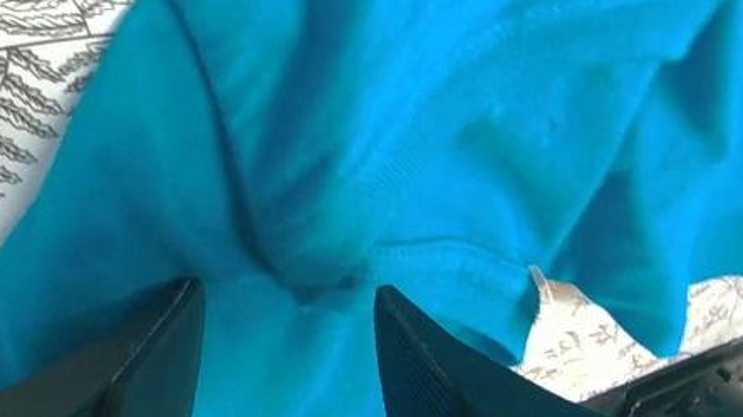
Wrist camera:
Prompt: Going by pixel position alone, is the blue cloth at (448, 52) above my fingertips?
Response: Yes.

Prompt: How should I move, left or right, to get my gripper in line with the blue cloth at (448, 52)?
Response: Right.

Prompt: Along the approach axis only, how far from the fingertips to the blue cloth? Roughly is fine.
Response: Around 23 mm.

